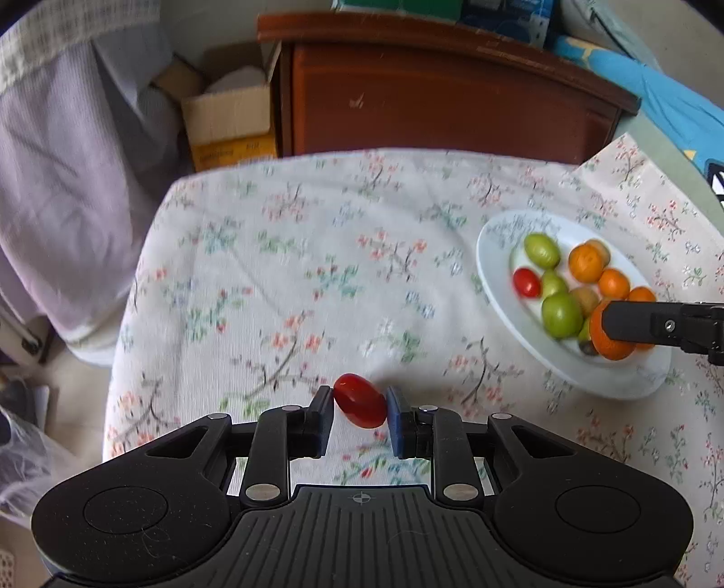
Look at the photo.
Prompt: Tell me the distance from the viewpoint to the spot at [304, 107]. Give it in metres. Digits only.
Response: 0.287

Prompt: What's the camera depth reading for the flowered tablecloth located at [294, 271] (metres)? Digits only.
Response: 0.238

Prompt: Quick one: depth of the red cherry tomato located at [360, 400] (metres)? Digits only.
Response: 0.148

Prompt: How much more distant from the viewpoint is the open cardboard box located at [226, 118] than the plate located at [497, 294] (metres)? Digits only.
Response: 0.157

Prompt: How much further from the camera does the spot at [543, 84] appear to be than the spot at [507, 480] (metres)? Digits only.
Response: 0.214

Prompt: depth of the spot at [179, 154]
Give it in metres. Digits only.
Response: 0.409

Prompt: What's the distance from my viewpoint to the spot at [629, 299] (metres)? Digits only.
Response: 0.223

